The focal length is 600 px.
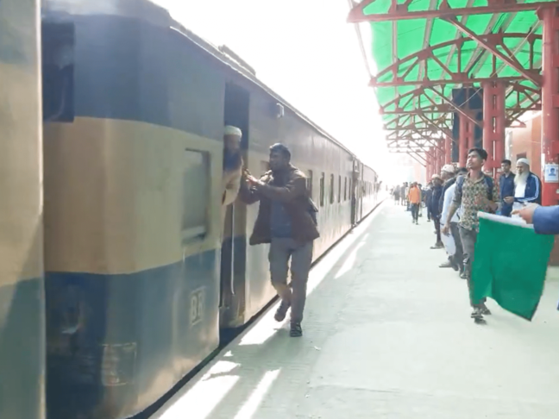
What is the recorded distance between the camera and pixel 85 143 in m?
3.05

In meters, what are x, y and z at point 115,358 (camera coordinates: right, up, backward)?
(-0.86, -0.78, -3.13)

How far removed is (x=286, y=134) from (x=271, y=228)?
6.16 ft

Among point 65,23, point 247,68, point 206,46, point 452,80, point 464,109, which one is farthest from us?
point 464,109

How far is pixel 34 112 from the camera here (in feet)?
8.07

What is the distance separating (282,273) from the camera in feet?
18.2

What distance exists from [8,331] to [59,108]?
1267 millimetres

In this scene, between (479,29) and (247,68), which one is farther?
(479,29)

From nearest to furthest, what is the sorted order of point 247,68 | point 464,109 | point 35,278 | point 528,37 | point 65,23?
1. point 35,278
2. point 65,23
3. point 247,68
4. point 528,37
5. point 464,109

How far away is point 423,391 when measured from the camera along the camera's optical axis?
4187mm

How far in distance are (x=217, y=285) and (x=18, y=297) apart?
7.38 ft

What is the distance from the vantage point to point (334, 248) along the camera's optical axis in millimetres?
14125

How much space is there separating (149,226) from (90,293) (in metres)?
0.47

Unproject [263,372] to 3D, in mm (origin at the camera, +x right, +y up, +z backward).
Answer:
(-121, -1224, -4530)

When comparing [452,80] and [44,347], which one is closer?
[44,347]

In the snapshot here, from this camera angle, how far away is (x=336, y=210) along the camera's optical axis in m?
13.2

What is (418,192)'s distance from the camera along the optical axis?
76.9 ft

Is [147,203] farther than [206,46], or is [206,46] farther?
[206,46]

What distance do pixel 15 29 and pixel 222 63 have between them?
6.93 ft

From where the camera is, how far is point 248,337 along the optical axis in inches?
219

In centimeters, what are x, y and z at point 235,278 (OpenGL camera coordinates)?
(-40, -63, -548)

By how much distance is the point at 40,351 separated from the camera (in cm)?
253

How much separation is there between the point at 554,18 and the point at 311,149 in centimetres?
519
